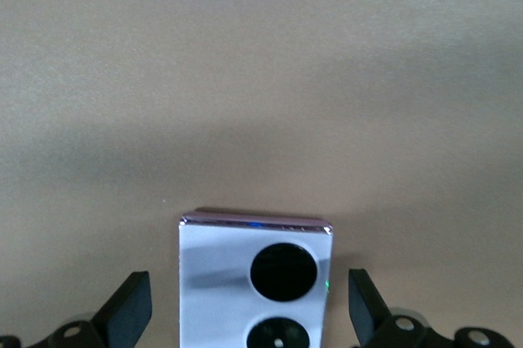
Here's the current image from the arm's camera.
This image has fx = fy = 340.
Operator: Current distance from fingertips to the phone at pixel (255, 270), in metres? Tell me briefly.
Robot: The phone at pixel (255, 270) sits 0.007 metres from the gripper's fingertips.
